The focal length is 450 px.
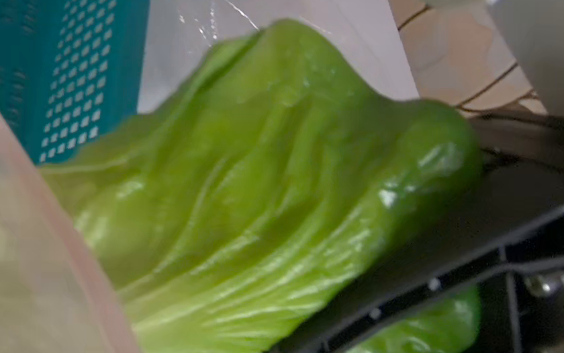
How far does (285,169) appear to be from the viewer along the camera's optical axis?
0.111 meters

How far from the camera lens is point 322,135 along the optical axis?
11.7 cm

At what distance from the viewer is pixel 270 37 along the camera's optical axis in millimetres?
119

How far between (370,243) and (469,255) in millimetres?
21

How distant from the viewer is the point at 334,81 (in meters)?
0.123

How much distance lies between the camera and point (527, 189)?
11.9 cm

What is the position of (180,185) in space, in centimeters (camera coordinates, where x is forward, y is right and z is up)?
(10.4, -2.5, -0.2)

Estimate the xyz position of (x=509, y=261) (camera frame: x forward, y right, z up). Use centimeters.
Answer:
(11.2, 5.1, -1.9)

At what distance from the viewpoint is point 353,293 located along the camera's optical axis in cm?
11.0

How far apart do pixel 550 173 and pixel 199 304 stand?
9.0 centimetres

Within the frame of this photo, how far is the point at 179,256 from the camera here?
0.328ft

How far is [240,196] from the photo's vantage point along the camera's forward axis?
0.107m

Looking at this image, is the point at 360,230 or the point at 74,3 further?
the point at 74,3

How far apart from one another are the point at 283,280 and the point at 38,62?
0.314 metres

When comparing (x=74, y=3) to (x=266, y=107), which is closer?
(x=266, y=107)

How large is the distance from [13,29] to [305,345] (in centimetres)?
33.6

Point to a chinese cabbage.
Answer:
(265,249)
